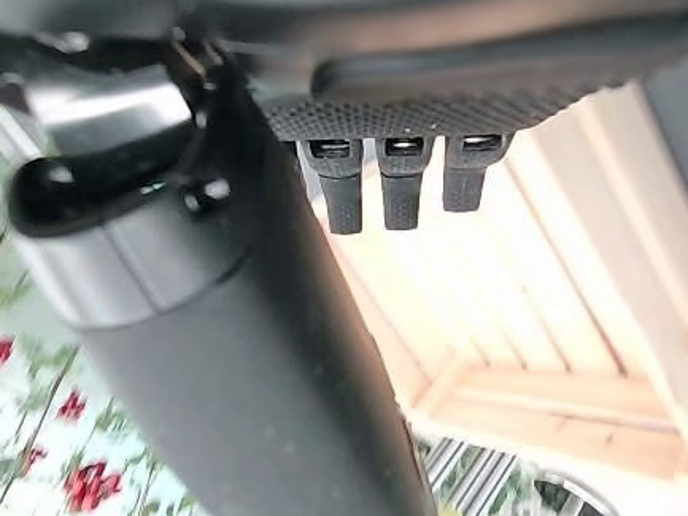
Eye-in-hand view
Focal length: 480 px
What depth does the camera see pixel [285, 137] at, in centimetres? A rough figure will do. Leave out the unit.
10

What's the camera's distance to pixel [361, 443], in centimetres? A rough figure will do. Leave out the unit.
8

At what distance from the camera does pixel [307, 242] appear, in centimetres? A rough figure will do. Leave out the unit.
7

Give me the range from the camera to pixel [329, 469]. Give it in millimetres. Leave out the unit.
72

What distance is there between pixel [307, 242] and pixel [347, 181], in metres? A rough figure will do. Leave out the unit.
0.09

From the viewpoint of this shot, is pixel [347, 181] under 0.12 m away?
no

